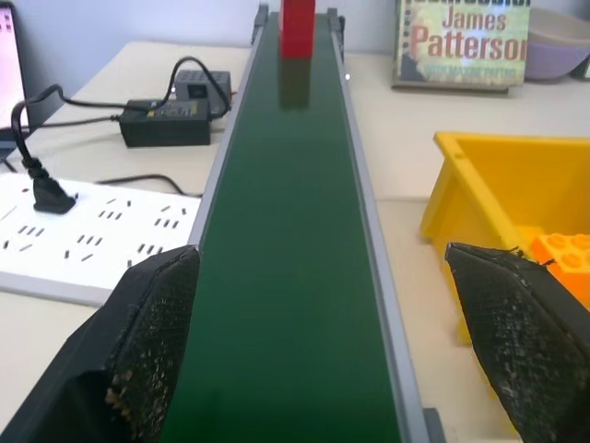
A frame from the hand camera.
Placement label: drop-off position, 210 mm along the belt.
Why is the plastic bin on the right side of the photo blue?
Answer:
It is yellow, not blue.
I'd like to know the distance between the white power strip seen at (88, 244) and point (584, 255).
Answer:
30.3 cm
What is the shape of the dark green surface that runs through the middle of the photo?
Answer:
It is a long, straight strip that appears to narrow as it recedes.
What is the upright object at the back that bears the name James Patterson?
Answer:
It is a book.
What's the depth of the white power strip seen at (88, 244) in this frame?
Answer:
23.1 cm
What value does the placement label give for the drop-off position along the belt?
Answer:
210 mm.
